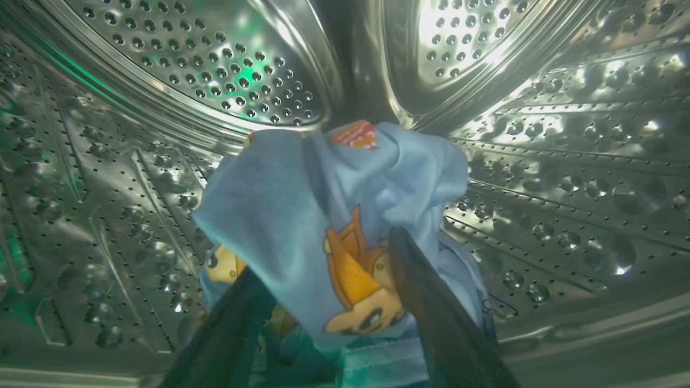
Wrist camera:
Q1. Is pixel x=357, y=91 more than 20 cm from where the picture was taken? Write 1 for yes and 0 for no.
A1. 1

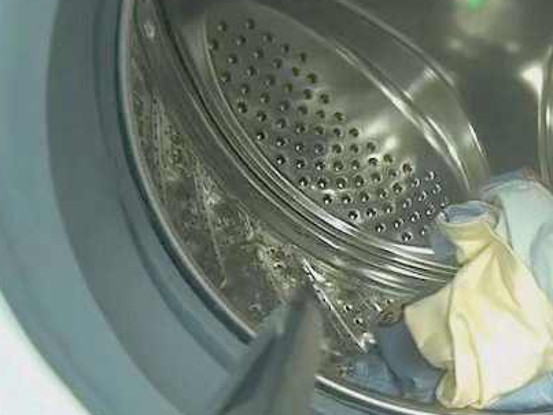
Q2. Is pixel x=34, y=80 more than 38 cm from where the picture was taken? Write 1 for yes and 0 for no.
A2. 0

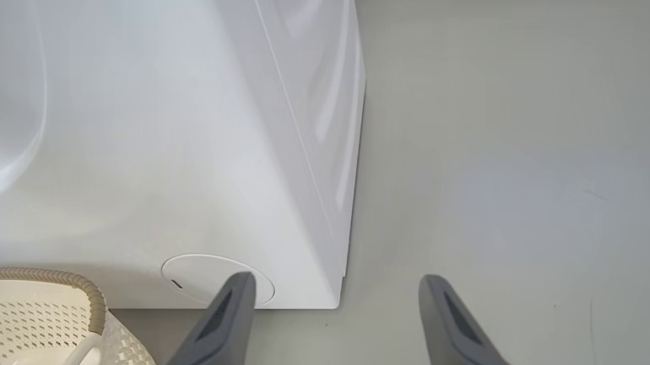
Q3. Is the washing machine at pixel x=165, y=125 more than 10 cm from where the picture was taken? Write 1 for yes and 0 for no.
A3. 1

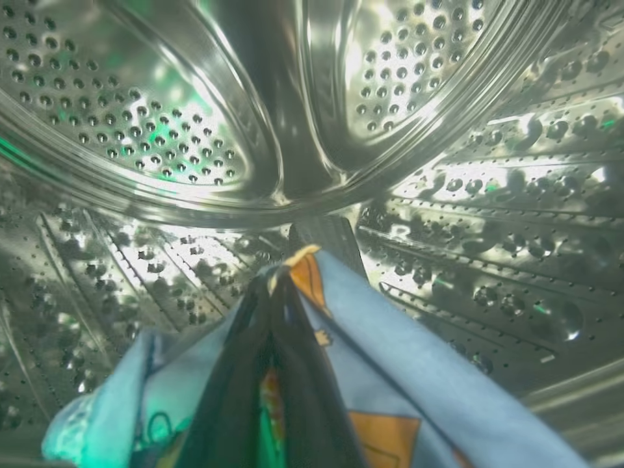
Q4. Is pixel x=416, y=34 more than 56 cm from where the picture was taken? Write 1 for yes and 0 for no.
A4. 0

